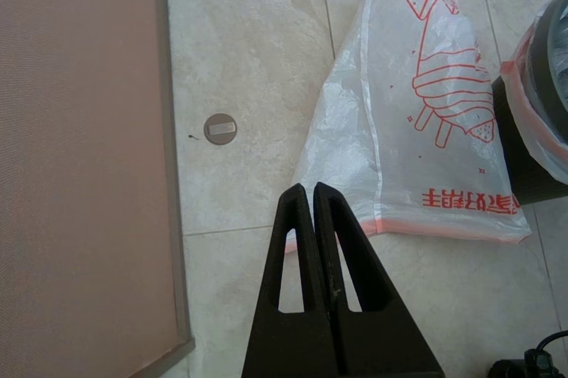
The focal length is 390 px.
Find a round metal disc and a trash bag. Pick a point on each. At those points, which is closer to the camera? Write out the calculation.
Round metal disc: at (219, 125), depth ≈ 70.0 cm
Trash bag: at (403, 145), depth ≈ 57.4 cm
Depths: 57.4 < 70.0
Answer: trash bag
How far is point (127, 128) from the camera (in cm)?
48.4
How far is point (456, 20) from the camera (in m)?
0.504
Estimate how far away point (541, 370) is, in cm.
41.8
